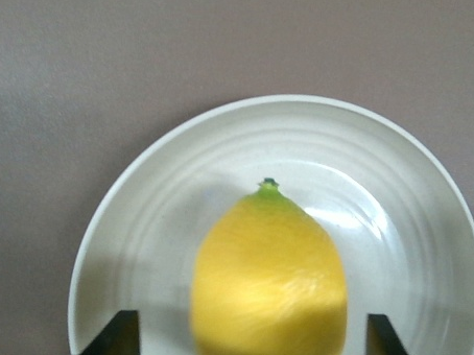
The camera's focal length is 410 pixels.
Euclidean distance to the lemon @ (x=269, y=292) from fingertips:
0.023 meters
